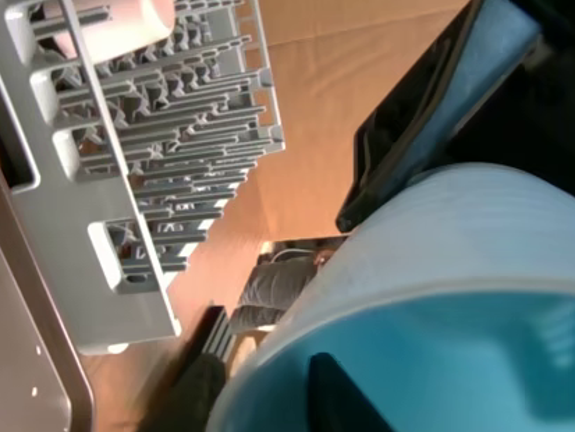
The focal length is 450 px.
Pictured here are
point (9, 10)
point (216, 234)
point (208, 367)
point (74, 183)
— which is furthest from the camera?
point (216, 234)

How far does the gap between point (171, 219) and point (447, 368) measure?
1.454 ft

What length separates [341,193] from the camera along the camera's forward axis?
3.156 ft

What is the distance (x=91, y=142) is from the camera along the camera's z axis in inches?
12.28

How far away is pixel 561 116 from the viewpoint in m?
0.14

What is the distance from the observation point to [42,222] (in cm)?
32.6

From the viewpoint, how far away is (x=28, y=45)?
279 mm

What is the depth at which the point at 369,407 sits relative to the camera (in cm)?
6.9

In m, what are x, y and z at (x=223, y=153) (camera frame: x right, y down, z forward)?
(-0.076, -0.073, 0.532)

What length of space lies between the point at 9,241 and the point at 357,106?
2.313 feet

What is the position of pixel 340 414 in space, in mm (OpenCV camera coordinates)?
(8, 29, 67)

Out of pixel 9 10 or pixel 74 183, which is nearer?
pixel 9 10

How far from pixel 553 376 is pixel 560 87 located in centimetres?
8.4

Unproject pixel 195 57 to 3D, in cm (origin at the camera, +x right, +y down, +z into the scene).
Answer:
(-11.3, -19.5, 54.9)

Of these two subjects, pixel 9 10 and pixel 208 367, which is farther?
pixel 9 10

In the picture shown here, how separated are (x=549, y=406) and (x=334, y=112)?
81.7cm

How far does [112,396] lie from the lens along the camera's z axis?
425 mm

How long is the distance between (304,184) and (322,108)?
163mm

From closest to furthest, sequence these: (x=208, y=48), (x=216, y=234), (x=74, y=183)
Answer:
(x=74, y=183), (x=208, y=48), (x=216, y=234)

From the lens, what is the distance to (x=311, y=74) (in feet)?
2.85

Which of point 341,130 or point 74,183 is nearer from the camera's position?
point 74,183

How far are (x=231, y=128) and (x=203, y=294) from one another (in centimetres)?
24.0

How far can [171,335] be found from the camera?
14.23 inches
